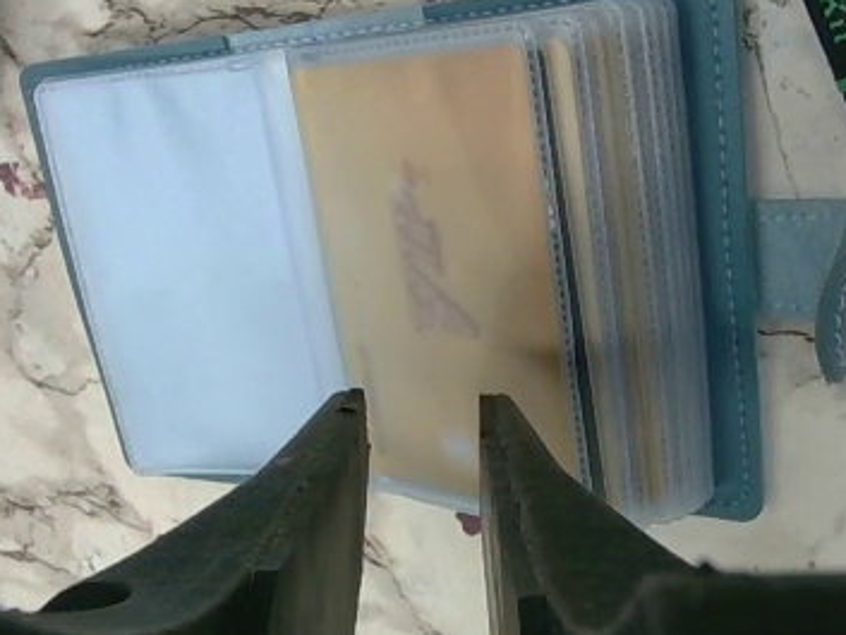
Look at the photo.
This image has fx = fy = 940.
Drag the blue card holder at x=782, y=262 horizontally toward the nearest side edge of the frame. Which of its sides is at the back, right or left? left
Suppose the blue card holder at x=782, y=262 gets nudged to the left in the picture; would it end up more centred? yes
